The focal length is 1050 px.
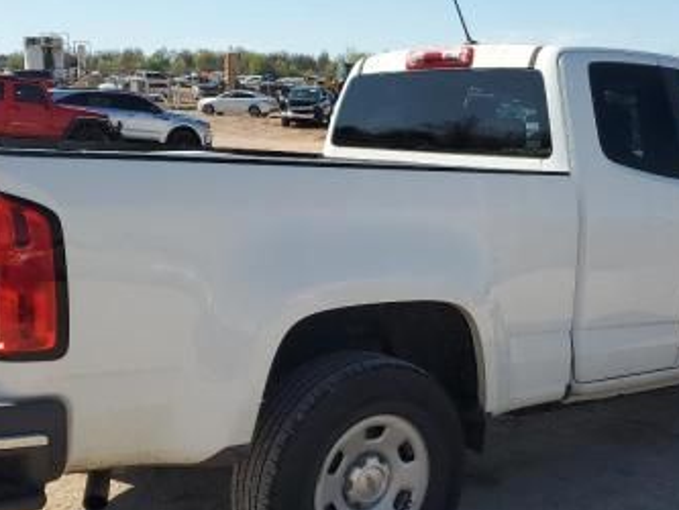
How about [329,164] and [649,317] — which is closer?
[329,164]

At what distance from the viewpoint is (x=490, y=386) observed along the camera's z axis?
3.88m

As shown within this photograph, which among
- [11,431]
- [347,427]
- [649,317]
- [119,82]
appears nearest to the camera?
[11,431]

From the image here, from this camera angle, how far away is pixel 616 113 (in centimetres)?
437

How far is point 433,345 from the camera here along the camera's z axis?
4080 millimetres

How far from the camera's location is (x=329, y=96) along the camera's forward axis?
45.9 metres

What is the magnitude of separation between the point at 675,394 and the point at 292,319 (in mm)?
3783

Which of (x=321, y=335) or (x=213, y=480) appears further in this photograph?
(x=213, y=480)

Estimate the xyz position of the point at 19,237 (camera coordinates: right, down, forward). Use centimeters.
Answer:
(-86, -4, 289)

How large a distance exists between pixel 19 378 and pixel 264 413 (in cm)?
81

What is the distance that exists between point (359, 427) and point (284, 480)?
330 millimetres

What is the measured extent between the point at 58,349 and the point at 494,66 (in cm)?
240

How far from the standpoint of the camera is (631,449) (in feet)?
17.3

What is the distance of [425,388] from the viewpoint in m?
3.60

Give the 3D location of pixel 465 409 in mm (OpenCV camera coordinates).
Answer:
(488, 594, 3996)

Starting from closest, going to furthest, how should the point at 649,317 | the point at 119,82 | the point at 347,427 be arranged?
the point at 347,427 < the point at 649,317 < the point at 119,82

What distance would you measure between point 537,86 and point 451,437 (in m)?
1.56

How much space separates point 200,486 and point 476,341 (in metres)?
1.60

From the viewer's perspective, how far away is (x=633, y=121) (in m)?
4.42

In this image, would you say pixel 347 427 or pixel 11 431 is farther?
pixel 347 427

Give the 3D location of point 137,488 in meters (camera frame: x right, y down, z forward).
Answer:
(-0.90, 1.04, 4.70)

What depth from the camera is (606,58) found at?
14.6 feet

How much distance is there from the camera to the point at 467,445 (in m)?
4.03
